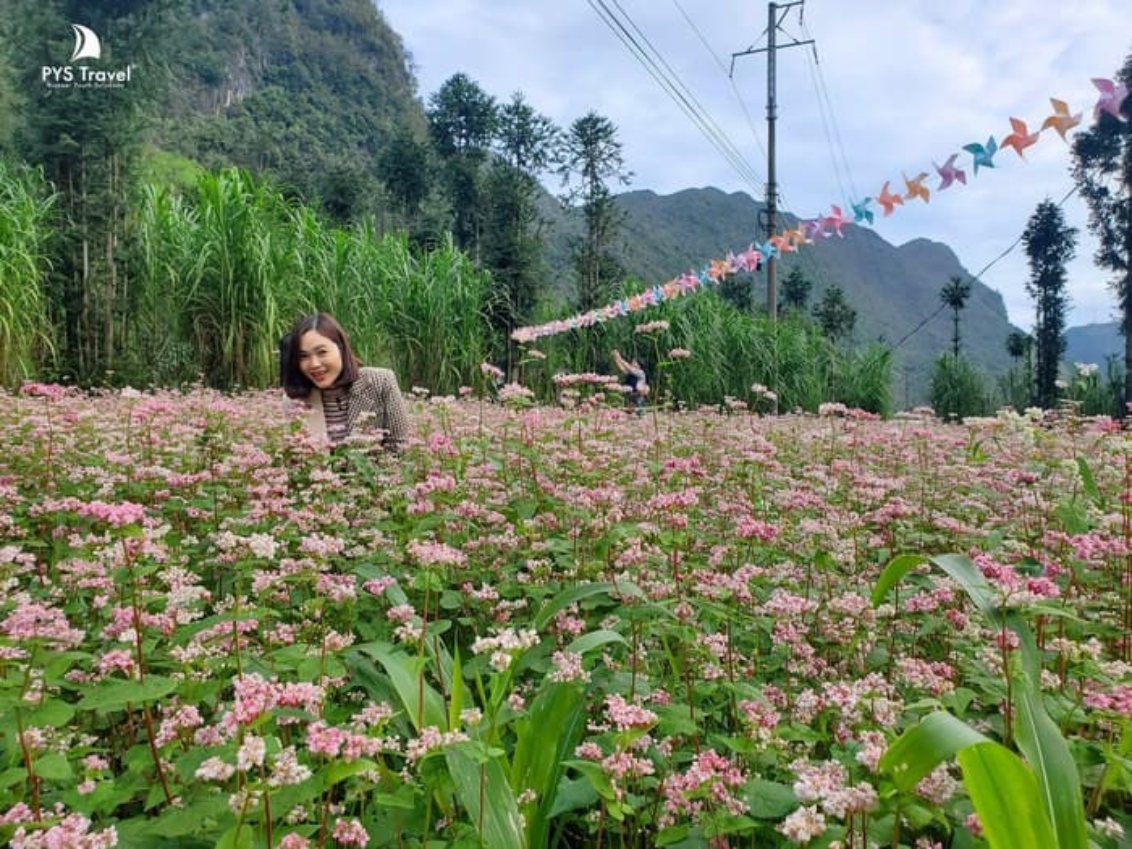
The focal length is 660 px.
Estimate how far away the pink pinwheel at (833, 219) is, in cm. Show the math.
Edge pixels: (833, 205), (833, 237)
Actual size ≈ 23.7 cm
Size in pixels = 237 - 205 = 32 px
Distance = focal length * actual size / size in pixels = 660 * 23.7 / 32 = 488.8 cm
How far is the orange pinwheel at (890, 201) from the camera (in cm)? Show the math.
Edge pixels: (883, 183), (901, 205)
Actual size ≈ 18.9 cm
Size in pixels = sqrt((901 - 883)^2 + (205 - 183)^2) = 28 px
Distance = focal length * actual size / size in pixels = 660 * 18.9 / 28 = 445.5 cm
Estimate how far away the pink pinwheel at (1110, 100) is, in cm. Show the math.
Edge pixels: (1111, 78), (1111, 115)
Actual size ≈ 15.6 cm
Size in pixels = 115 - 78 = 37 px
Distance = focal length * actual size / size in pixels = 660 * 15.6 / 37 = 278.3 cm
